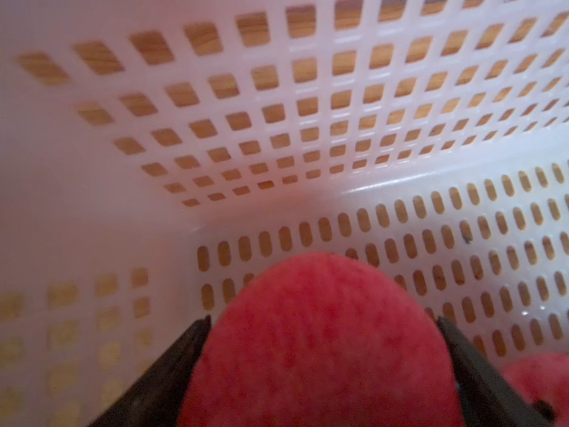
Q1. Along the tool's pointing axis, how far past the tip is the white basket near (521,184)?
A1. Around 65 millimeters.

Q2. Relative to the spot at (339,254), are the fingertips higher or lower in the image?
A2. Lower.

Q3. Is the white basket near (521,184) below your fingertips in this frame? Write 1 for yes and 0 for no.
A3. 0.

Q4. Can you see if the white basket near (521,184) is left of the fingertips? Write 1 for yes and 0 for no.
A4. 0

